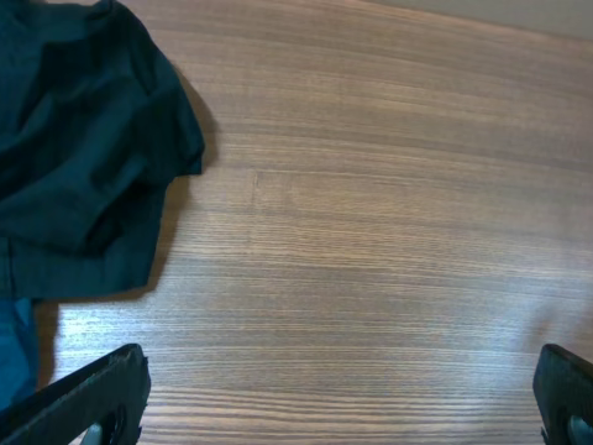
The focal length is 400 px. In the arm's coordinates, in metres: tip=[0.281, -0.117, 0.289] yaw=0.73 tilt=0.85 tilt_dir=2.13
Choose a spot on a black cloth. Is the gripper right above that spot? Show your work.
Black cloth: at (77, 135)
Where the gripper would land: (281, 378)
Error right in the image ~ -0.190 m
Error up in the image ~ 0.191 m
Image right, in the arm's axes = (cos(yaw), sin(yaw)) = (cos(0.73), sin(0.73)) = (0.745, 0.667)
Image up, in the arm's axes = (-sin(yaw), cos(yaw)) = (-0.667, 0.745)
Move = error right * image right + error up * image up = -0.190 * (0.745, 0.667) + 0.191 * (-0.667, 0.745) = (-0.269, 0.016) m
Goal = tip + move = (0.281, -0.117) + (-0.269, 0.016) = (0.012, -0.101) m
Distance to move = sqrt((-0.269)**2 + 0.016**2) = 0.269 m
Lined up (within 0.02 m)? 0.269 >= 0.02, so no
